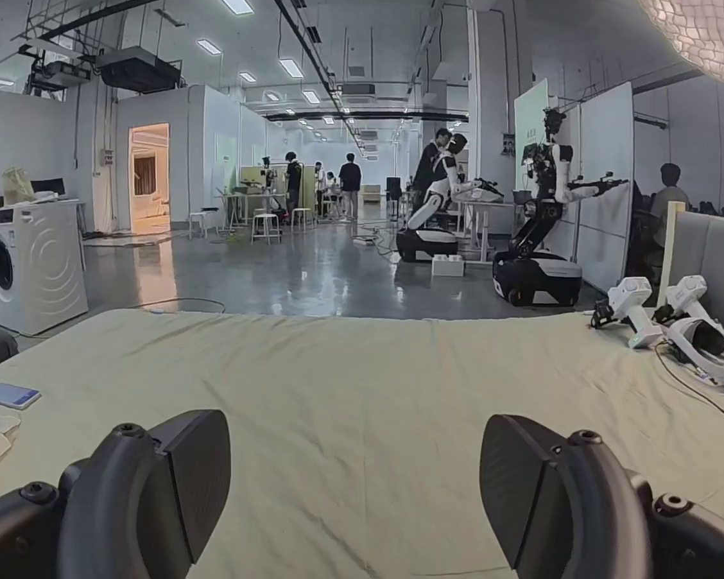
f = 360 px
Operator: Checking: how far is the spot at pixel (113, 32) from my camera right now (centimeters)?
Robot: 468.3 cm.
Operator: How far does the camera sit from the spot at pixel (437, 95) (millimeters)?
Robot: 6572 mm.
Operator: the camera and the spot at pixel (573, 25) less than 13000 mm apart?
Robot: Yes.
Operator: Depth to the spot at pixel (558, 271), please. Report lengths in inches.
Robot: 98.6 in.
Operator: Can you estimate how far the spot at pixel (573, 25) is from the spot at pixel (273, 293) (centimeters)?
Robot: 737.8 cm.
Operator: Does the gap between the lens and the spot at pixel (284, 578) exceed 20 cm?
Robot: Yes.
